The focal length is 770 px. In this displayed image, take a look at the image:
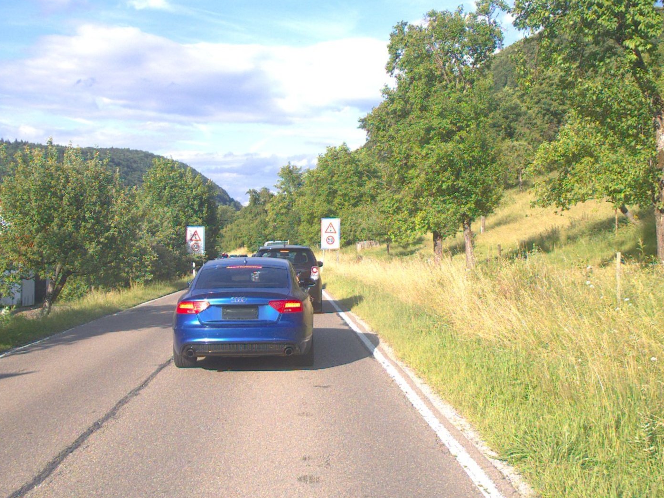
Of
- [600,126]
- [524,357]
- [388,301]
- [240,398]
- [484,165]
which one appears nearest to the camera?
[240,398]

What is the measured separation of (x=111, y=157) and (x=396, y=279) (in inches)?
534

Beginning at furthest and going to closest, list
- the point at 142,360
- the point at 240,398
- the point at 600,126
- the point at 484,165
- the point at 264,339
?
1. the point at 484,165
2. the point at 600,126
3. the point at 142,360
4. the point at 264,339
5. the point at 240,398

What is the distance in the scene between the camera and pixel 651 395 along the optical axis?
6.22 meters

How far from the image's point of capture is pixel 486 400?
7.35 meters

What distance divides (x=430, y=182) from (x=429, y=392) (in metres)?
17.8

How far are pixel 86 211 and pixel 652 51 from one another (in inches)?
888

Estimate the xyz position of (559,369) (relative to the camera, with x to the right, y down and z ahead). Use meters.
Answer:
(2.25, 1.13, 7.65)

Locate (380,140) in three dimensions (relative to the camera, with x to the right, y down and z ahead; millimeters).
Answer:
(1959, -4143, 30741)

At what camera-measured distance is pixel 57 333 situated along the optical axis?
15580 millimetres

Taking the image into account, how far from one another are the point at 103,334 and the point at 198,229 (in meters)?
40.5

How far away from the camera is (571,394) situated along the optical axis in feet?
22.2

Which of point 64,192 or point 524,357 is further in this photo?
point 64,192

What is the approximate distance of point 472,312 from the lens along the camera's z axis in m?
11.7

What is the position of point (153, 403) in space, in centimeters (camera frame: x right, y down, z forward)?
(-176, 145, 751)

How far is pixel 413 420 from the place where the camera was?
6.91 meters

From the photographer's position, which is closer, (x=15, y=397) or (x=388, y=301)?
(x=15, y=397)

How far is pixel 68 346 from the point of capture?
12935mm

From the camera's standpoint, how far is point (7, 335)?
1399 centimetres

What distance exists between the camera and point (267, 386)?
861 centimetres

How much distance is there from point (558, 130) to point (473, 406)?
20.9m

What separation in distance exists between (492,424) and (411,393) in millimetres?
1734

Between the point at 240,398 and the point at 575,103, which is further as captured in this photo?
the point at 575,103
